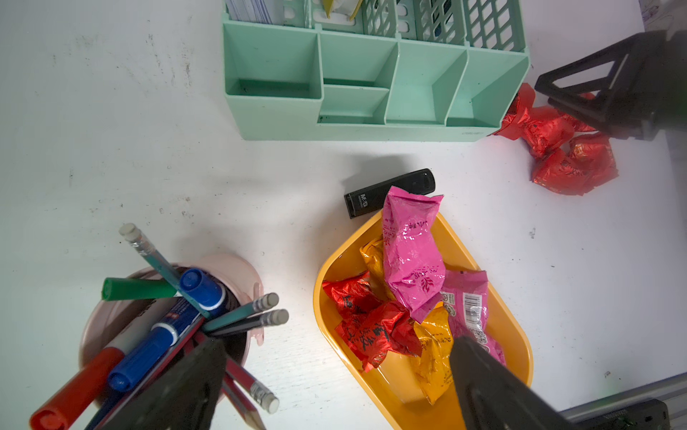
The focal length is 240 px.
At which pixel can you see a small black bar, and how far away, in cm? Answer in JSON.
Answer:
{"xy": [371, 199], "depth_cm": 27.5}

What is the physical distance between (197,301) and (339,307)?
14.3 cm

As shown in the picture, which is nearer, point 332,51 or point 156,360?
point 156,360

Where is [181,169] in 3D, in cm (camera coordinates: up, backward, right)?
(4.4, -26.8, -17.6)

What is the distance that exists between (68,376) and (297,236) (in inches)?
9.79

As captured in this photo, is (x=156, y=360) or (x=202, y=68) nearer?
(x=156, y=360)

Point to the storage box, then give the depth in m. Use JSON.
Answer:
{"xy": [390, 387], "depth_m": 0.290}

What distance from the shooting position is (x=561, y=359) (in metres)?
0.352

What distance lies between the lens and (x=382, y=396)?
0.247m

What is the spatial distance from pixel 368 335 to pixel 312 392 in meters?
0.121

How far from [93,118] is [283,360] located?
31.9 cm

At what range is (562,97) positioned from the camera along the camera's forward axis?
0.255 metres

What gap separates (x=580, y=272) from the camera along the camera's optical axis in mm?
376

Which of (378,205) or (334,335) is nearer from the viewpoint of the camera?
(334,335)

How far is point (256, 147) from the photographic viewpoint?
11.29 inches

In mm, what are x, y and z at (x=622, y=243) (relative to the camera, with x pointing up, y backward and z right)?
(-49, -402, 474)

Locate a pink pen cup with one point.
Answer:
[238, 272]

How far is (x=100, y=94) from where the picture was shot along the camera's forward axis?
10.15 inches

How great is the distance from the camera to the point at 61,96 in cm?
25.0

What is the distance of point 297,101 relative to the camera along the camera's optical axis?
21.4 centimetres
